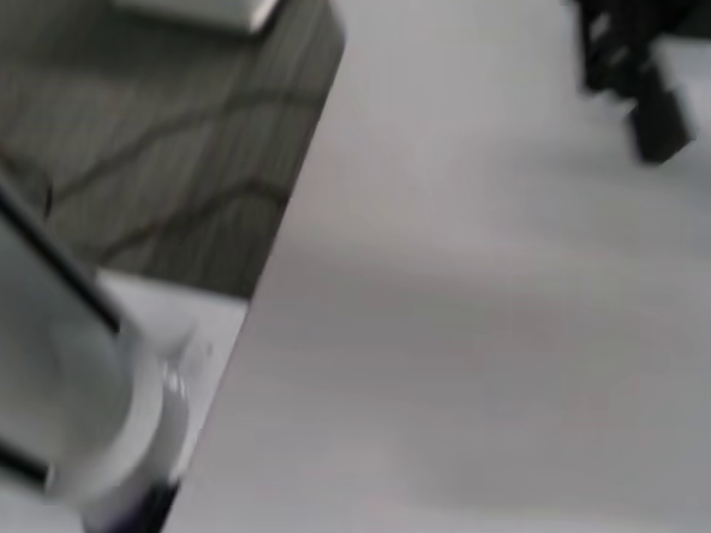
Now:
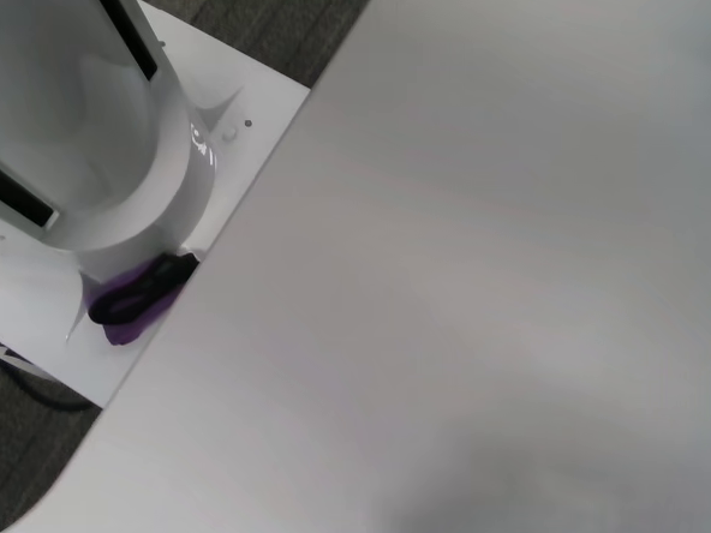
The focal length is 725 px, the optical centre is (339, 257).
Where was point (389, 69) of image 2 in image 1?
[301, 275]
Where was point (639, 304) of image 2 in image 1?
[516, 394]
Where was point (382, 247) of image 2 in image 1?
[325, 401]
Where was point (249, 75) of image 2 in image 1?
[201, 309]
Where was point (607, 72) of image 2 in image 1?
[449, 242]
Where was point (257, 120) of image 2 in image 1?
[216, 345]
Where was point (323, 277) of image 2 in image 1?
[287, 435]
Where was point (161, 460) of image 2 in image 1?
out of view
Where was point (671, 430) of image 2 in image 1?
[564, 479]
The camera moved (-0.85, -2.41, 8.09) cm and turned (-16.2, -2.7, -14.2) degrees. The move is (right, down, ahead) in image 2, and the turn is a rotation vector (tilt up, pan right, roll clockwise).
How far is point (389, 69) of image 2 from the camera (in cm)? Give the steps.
Match in image 1: (301, 275)
Lens distortion: small
Corrected for the turn = (301, 275) rotated by (16.2, 2.7, 14.2) degrees = (357, 62)
Parallax in x = 357 - 389 = -32 px
Pixels from centre = 357 - 339 = 18 px
Depth = (focal length × move right - pixels from centre × move ahead) / parallax = (725 × (-0.85) - 18 × 8.09) / (-32) = (-616.25 - 145.62) / (-32) = -761.87 / (-32) = 23.8 cm
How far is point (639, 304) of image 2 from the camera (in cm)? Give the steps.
Match in image 1: (516, 394)
Lens distortion: small
Corrected for the turn = (516, 394) rotated by (16.2, 2.7, 14.2) degrees = (535, 233)
Parallax in x = 535 - 639 = -104 px
Pixels from centre = 535 - 339 = 196 px
Depth = (focal length × move right - pixels from centre × move ahead) / parallax = (725 × (-0.85) - 196 × 8.09) / (-104) = (-616.25 - 1585.64) / (-104) = -2201.89 / (-104) = 21.2 cm
